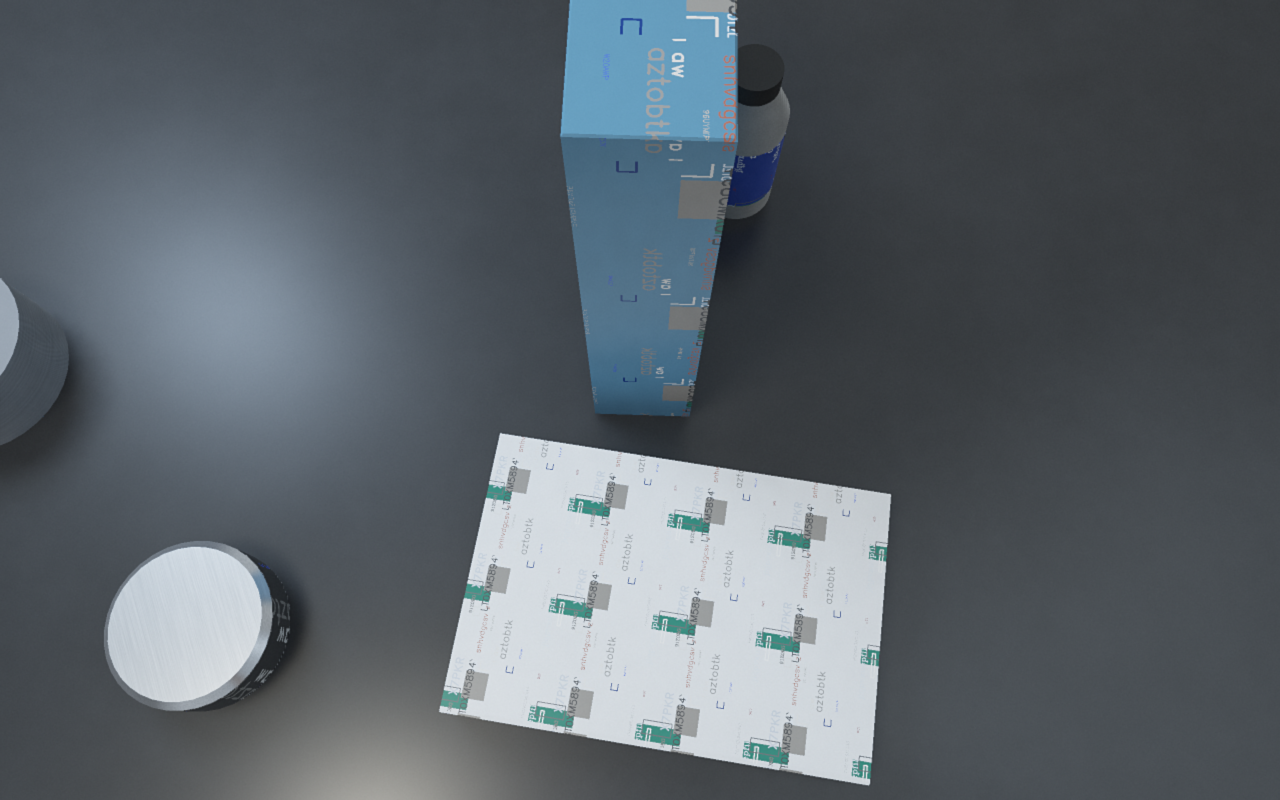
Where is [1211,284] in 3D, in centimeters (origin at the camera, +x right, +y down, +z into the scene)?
(35.4, -7.2, 57.9)

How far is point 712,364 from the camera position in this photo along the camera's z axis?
559 mm

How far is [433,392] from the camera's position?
552 mm

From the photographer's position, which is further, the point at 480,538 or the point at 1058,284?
the point at 1058,284

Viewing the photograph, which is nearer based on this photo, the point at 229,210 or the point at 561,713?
the point at 561,713

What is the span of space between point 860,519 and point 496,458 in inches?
7.73

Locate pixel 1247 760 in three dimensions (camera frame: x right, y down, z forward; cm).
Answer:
(31.7, 18.8, 48.7)

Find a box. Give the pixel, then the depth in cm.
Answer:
[648, 187], 31.6 cm

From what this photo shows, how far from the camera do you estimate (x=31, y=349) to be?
522 mm

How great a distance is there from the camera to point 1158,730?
1.614 ft

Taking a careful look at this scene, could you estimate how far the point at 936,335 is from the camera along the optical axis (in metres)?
0.57

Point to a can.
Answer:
(196,627)

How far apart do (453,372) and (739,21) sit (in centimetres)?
31.5

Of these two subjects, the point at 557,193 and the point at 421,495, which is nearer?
the point at 421,495

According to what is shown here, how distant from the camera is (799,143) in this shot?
611 millimetres

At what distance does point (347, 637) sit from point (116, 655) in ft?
0.36

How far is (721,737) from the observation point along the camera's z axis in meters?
0.46

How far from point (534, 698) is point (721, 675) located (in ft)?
0.31

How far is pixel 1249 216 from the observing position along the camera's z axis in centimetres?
59.5
